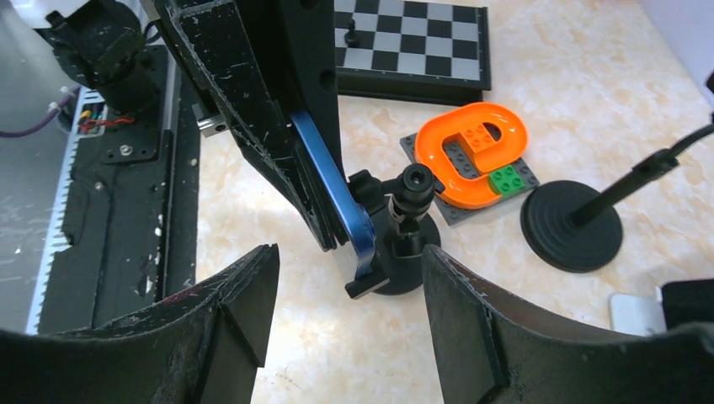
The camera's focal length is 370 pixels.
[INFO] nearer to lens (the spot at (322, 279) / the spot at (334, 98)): The spot at (334, 98)
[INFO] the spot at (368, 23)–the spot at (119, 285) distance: 45.9 cm
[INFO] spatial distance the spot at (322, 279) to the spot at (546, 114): 37.6 cm
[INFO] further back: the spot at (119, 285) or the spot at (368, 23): The spot at (368, 23)
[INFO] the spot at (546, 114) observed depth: 49.8 cm
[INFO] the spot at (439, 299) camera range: 11.8 cm
